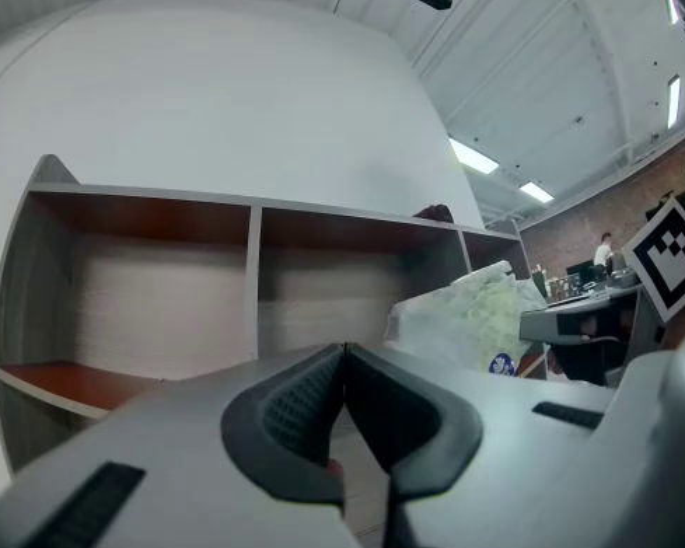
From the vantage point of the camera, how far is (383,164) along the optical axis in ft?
1.561

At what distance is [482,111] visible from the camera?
1445mm

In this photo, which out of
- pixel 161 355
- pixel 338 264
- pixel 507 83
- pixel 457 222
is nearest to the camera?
pixel 161 355

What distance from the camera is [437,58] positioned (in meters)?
0.997

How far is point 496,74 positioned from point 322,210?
7.142ft

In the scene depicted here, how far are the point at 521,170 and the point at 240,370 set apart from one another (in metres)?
3.783

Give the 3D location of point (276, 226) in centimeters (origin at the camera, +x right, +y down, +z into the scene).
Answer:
(-8.3, -5.9, 25.5)

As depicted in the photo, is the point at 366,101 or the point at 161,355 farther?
the point at 366,101

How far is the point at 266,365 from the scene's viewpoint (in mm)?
87

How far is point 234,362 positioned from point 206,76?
63.4 cm

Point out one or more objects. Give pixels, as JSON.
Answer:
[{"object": "pack", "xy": [468, 318]}]

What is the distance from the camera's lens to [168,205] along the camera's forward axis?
179 millimetres

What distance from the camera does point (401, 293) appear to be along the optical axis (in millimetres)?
410

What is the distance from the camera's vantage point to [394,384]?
7.7 cm

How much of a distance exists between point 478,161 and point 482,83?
3.194 ft

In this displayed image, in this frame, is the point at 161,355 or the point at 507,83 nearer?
the point at 161,355

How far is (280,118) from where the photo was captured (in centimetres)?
38.6

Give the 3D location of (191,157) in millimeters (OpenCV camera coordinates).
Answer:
(-273, -199, 294)
